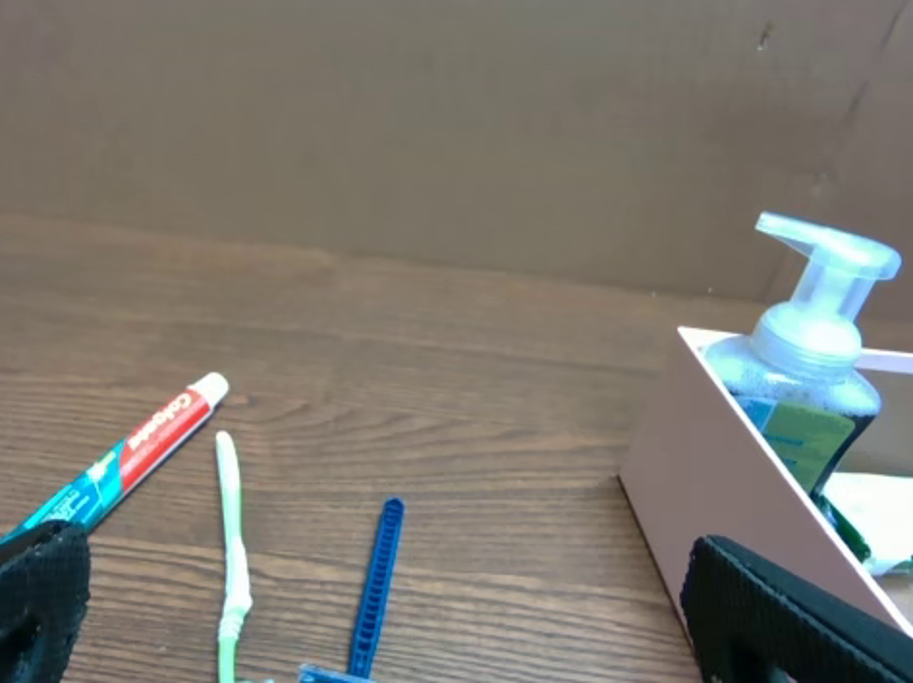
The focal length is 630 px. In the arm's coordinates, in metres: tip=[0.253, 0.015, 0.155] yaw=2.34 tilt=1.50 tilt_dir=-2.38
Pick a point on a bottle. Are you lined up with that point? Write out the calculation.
Bottle: at (809, 402)
Going straight down, the gripper lands: below the image
Offset right in the image ≈ 0.206 m
Offset up in the image ≈ 0.167 m
Image right, in the arm's axes = (cos(yaw), sin(yaw)) = (cos(2.34), sin(2.34)) = (-0.696, 0.718)
Image up, in the arm's axes = (-sin(yaw), cos(yaw)) = (-0.718, -0.696)
Move = offset right · image right + offset up · image up = 0.206 · (-0.696, 0.718) + 0.167 · (-0.718, -0.696) = (-0.263, 0.032) m
Target = tip + move = (0.253, 0.015) + (-0.263, 0.032) = (-0.010, 0.047) m
Distance to move = √((-0.263)² + 0.032²) = 0.265 m
Lined up (within 0.02 m)? 0.265 ≥ 0.02, so no
